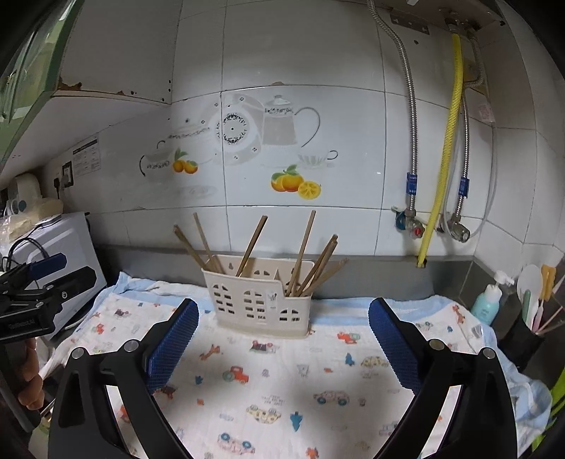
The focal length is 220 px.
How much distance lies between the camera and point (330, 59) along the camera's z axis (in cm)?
31.1

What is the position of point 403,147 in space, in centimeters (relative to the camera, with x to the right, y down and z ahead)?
(24.9, -19.0, 36.5)

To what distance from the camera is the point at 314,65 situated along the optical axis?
32.1 centimetres

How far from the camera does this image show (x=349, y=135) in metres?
0.374

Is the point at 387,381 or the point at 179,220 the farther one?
the point at 179,220

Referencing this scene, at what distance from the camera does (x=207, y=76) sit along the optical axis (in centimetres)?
34.4

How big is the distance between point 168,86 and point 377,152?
47.1cm

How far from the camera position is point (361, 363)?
32.4 cm

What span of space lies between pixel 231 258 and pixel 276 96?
13.01 inches

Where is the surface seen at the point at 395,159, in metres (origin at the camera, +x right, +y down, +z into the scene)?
(0.232, -0.165, 0.378)

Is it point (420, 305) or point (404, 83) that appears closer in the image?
point (404, 83)

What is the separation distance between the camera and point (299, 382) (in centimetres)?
30.2

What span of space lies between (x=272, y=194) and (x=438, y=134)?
0.393 metres

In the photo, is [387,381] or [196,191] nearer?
[387,381]

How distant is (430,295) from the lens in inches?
18.36

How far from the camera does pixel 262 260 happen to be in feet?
1.318

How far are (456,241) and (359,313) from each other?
0.319 meters

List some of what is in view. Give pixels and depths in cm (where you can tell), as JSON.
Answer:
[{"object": "teal pump bottle", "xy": [487, 300]}, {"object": "dark pot", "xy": [519, 344]}, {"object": "yellow ribbed hose", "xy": [445, 148], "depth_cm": 30.1}]
